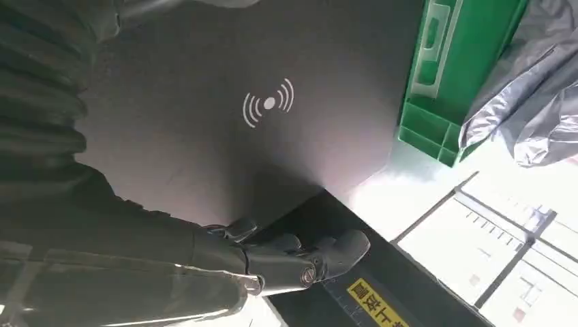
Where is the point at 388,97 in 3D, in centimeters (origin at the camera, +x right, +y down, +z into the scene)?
(12.5, -8.6, 37.2)

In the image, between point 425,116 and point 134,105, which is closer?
point 134,105

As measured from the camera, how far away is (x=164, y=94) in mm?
185

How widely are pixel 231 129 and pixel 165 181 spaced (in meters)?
0.065

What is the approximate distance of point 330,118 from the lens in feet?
1.036

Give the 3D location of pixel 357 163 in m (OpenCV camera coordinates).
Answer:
(0.096, -0.003, 0.415)

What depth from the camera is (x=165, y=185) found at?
22.8 centimetres

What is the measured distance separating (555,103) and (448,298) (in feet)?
0.658

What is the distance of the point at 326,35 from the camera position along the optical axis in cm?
24.2

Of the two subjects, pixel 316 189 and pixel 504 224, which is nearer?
pixel 316 189

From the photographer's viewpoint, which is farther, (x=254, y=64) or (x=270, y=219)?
(x=270, y=219)

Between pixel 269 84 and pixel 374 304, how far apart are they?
0.714 ft

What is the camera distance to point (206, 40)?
18.2 centimetres

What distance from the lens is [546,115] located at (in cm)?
26.8

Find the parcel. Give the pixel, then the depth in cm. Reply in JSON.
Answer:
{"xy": [539, 103], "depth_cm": 26.7}

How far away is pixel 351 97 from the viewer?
1.042ft

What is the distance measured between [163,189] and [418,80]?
1.115 feet

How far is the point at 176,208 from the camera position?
249 mm
